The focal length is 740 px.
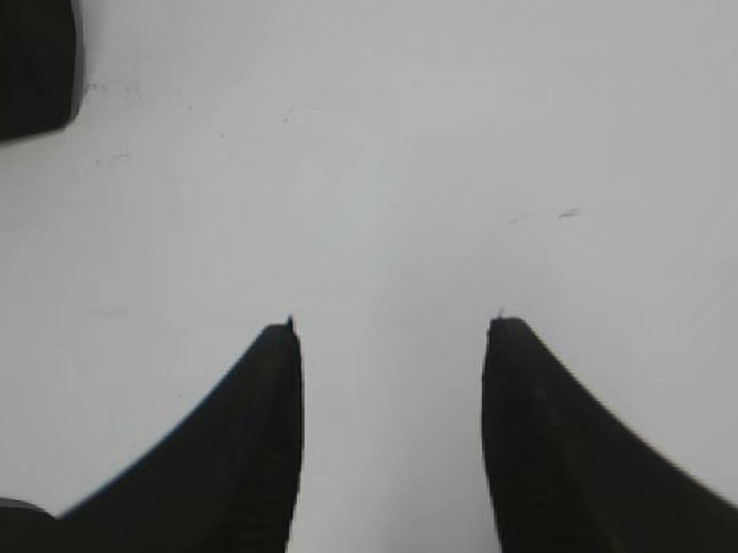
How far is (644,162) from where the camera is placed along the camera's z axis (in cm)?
36.7

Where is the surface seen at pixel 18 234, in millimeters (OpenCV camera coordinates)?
(-166, -21, 364)

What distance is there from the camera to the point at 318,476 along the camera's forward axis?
12.15 inches

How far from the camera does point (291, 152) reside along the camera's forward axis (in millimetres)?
380

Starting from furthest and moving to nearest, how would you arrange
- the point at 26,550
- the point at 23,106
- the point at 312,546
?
the point at 23,106 → the point at 312,546 → the point at 26,550

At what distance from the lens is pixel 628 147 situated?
1.220 ft

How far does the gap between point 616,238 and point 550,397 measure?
27.5 cm

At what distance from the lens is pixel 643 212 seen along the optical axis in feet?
1.16

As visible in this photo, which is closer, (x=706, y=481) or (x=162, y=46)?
(x=706, y=481)

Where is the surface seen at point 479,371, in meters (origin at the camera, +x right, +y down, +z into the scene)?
(0.048, 0.041, 0.323)

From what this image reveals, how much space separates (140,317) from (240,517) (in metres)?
0.28

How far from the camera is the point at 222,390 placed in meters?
0.10

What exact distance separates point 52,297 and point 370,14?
0.23 m

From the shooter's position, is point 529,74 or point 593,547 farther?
point 529,74

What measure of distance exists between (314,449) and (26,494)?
114 millimetres

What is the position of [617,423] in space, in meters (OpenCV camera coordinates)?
(0.030, 0.018, 0.089)

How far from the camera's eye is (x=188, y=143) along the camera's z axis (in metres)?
0.38

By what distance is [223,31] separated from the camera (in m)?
0.42

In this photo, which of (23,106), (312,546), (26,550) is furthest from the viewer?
(23,106)

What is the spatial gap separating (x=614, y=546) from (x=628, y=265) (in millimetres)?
296

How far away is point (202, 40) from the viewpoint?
41.5cm

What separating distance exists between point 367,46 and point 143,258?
168 millimetres

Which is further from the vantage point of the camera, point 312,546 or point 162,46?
point 162,46
